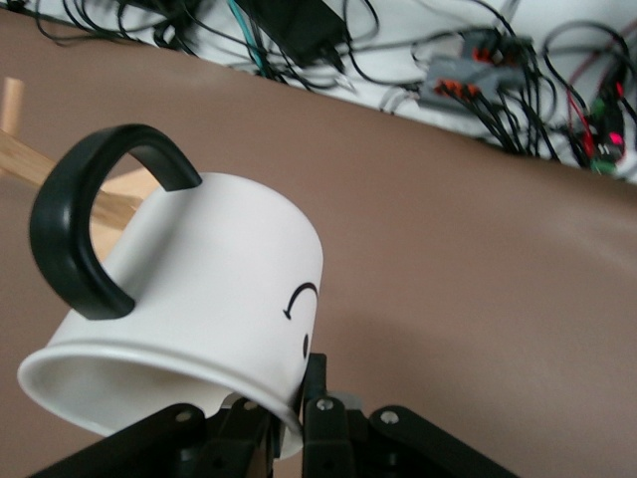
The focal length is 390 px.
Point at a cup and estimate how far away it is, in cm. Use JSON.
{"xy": [195, 314], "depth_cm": 10.9}
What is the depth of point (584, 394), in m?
0.44
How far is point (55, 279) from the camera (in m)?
0.10
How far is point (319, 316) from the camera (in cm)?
47.3
